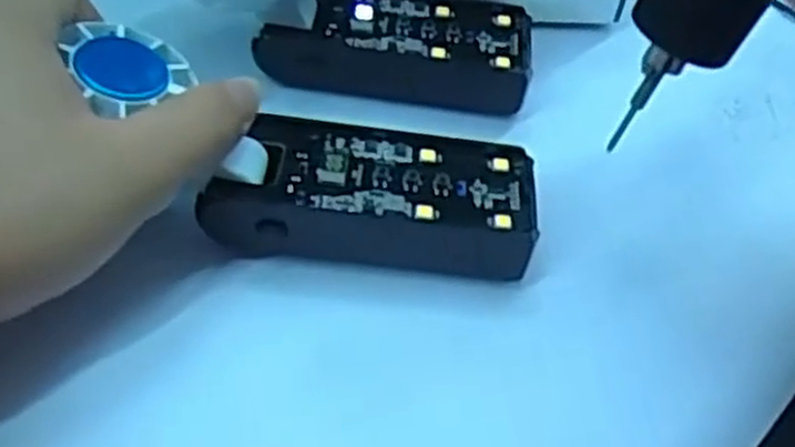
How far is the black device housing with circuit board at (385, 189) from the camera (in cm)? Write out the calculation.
Edges: (196, 197), (538, 232)
True span ≈ 11.6 cm
Span in pixels = √((538 - 196)² + (232 - 197)²) = 344 px
Focal length ≈ 880 px
Distance = focal length × true span / span in pixels = 880 × 11.6 / 344 = 29.7 cm
